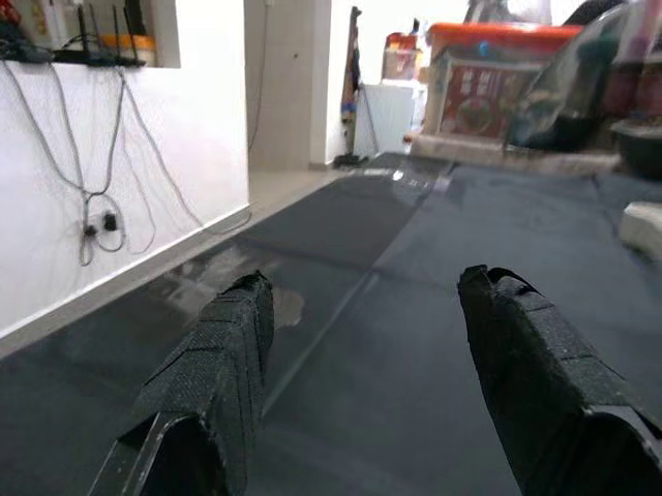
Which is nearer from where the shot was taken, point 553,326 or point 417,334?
point 553,326

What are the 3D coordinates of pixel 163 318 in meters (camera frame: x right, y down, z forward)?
(-0.113, 0.050, 0.282)

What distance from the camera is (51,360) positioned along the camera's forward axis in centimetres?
23.8

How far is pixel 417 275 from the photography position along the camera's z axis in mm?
372

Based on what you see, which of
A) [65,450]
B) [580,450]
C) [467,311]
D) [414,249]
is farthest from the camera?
[414,249]

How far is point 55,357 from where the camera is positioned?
24.0 centimetres

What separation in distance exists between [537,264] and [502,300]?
365 millimetres

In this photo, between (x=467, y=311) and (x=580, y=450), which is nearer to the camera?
(x=580, y=450)

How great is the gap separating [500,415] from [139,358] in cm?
22.1

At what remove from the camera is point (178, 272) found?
34.1 cm

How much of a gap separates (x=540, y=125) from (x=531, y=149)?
2.49 inches

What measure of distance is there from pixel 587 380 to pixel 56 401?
0.238 meters

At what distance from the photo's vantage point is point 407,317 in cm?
30.8

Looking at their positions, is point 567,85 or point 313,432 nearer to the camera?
point 313,432

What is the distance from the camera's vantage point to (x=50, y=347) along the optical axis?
0.247 metres

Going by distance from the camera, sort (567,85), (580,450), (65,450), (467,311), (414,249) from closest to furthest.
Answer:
(580,450), (467,311), (65,450), (414,249), (567,85)

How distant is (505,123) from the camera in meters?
1.124

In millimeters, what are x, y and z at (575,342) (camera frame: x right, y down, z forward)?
(40, 16, 70)

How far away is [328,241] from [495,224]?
0.706 ft

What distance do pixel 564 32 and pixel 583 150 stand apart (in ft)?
0.980

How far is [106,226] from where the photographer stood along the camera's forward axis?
1535 millimetres

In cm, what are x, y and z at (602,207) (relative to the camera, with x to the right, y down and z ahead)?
(38.5, -5.2, 60.4)

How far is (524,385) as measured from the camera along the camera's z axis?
0.072 meters
